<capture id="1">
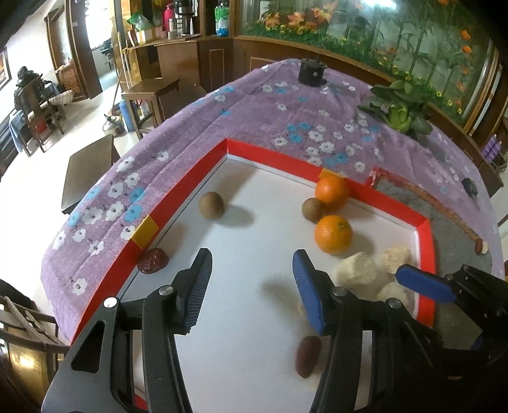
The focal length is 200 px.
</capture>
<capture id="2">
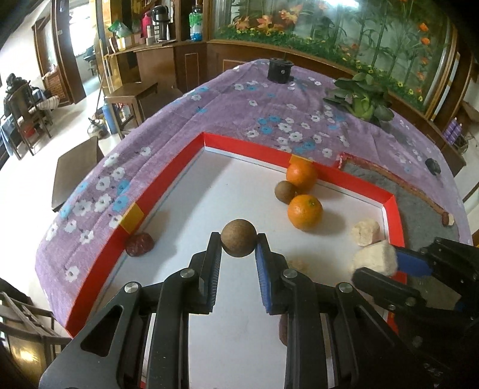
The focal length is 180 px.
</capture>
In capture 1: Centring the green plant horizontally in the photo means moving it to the left.
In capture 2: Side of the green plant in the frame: right.
